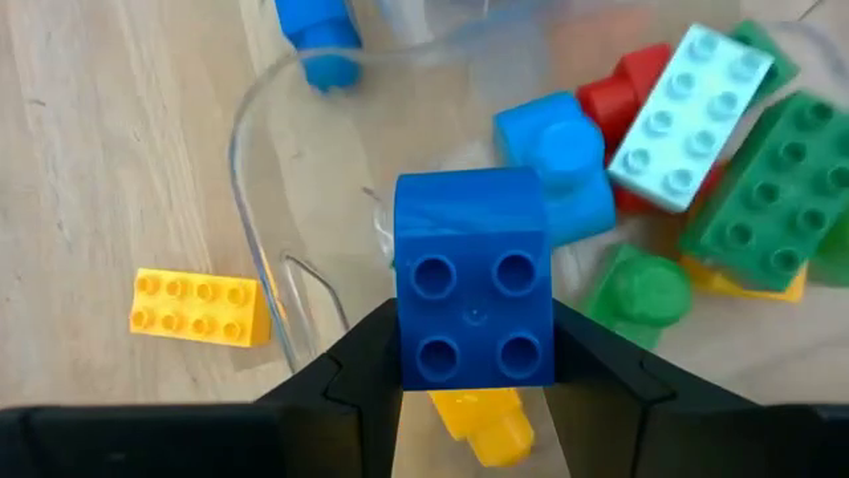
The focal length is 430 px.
1. How big is the blue brick along its longest side in centimeters? Return JSON.
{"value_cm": 4}
2. Grasp planning: width of the blue brick in centimeters? Return JSON.
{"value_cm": 3}
